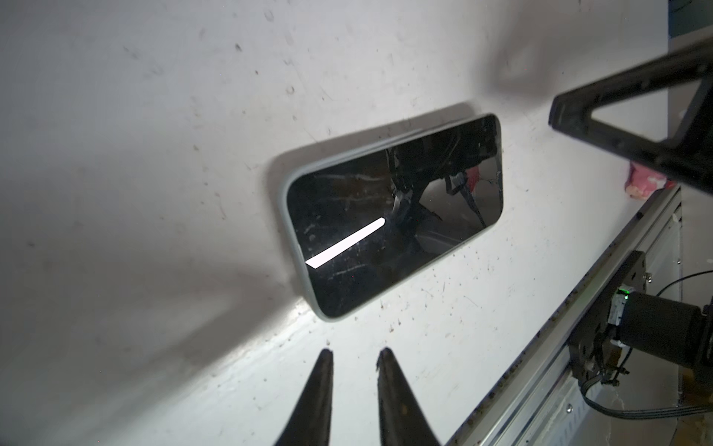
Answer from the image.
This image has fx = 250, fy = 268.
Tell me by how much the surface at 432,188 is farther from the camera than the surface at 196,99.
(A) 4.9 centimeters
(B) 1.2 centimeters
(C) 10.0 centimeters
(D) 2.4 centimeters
A
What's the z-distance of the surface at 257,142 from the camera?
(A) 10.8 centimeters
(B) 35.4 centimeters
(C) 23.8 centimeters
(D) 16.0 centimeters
A
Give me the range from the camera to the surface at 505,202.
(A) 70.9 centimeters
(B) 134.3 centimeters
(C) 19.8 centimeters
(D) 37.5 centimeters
C
